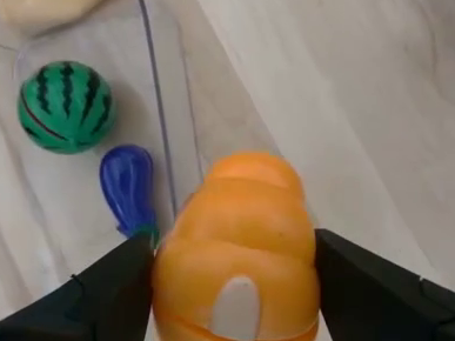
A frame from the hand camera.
### width check, the small watermelon vs 0.033 m: is it wider
Yes

